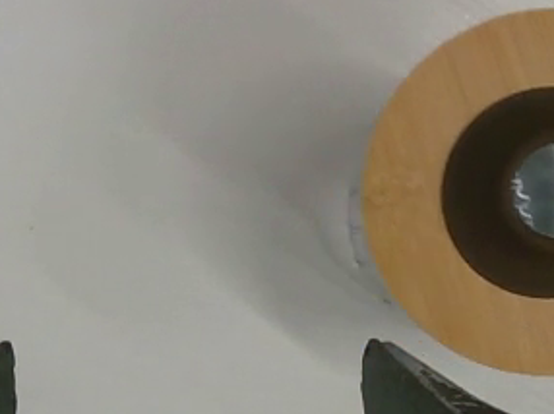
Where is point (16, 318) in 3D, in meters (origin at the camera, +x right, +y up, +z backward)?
(-0.129, -0.055, -0.361)

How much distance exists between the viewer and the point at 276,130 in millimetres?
364

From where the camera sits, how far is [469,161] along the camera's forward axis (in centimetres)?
25.4

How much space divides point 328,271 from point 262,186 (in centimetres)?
5.1

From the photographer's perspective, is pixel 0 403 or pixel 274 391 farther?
pixel 274 391

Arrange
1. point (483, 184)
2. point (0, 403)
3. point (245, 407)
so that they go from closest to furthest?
point (0, 403) < point (483, 184) < point (245, 407)

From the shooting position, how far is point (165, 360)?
0.360m

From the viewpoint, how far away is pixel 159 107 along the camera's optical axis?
364 mm

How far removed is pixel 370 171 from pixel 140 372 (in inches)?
6.62

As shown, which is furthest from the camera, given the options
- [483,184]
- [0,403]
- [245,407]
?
[245,407]

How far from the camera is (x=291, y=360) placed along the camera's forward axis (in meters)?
0.360

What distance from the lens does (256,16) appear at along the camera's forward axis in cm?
36.6

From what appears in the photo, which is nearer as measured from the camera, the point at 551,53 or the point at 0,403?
the point at 0,403

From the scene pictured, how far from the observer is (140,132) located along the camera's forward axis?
0.364 metres

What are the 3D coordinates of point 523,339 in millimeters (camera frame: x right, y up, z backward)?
(80, -44, -254)

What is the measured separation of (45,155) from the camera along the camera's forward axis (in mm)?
364

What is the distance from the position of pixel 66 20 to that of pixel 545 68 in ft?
0.727

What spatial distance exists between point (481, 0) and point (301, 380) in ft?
0.637

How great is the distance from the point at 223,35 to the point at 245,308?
0.130 metres

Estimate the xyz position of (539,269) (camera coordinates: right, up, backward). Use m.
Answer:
(0.083, -0.021, -0.251)

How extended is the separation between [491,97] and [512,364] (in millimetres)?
88

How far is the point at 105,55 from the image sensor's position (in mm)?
365

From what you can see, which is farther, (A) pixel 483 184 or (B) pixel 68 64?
(B) pixel 68 64
